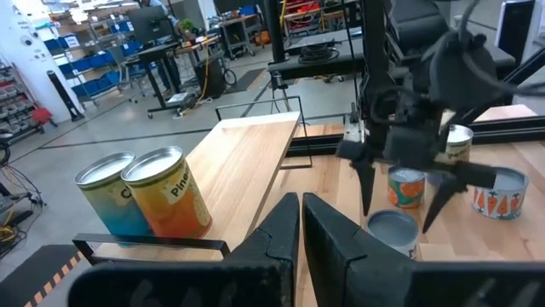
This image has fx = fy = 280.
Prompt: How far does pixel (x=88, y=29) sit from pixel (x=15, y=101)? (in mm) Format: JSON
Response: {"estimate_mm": 1697}

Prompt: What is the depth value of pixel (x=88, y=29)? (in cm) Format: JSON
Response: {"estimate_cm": 486.9}

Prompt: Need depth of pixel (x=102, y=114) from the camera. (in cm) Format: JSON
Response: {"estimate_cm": 489.4}

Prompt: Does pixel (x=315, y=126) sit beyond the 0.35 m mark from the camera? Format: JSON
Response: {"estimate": true}

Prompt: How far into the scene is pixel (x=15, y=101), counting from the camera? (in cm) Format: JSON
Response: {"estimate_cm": 436.6}

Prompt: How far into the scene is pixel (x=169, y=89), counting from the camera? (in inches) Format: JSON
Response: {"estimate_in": 168.3}

